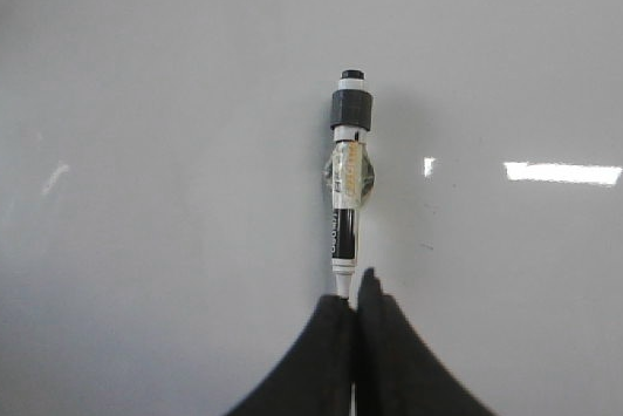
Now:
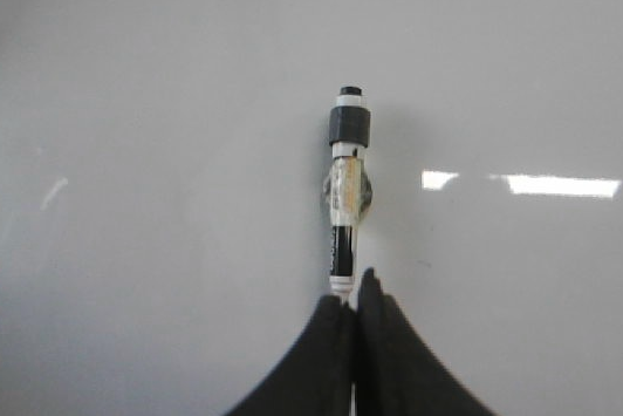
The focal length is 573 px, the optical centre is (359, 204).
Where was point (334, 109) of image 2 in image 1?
[336, 93]
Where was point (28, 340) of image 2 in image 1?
[31, 322]
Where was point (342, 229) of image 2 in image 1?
[344, 211]
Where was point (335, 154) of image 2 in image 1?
[337, 137]
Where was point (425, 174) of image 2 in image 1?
[427, 157]
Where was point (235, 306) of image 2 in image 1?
[237, 289]
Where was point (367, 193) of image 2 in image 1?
[369, 177]
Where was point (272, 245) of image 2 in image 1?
[273, 228]
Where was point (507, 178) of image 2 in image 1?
[509, 164]
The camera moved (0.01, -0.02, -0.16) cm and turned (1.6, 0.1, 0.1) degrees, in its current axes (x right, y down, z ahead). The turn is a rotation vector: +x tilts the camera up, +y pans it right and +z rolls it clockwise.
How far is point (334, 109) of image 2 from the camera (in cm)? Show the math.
Same point in image 1: (336, 93)
Lens distortion: small
Corrected for the turn = (336, 93) rotated by (-1.6, -0.1, -0.1) degrees = (335, 110)
Shift in x = 335 - 334 = 1 px, too small to triangulate
Estimated depth ≈ 32.6 cm
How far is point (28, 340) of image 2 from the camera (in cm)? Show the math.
Same point in image 1: (31, 322)
Lens distortion: small
Corrected for the turn = (31, 322) rotated by (-1.6, -0.1, -0.1) degrees = (28, 339)
Shift in y = 339 - 340 = -1 px, too small to triangulate
Estimated depth ≈ 37.5 cm
